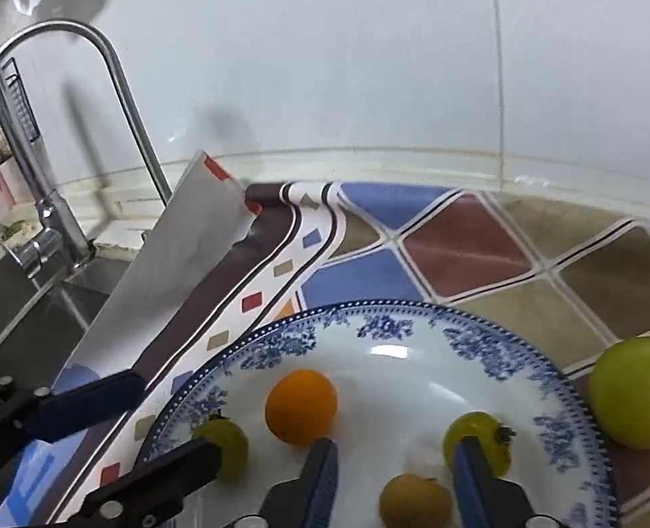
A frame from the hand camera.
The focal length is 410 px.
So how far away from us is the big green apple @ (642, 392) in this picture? 0.117 meters
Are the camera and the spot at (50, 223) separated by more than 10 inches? yep
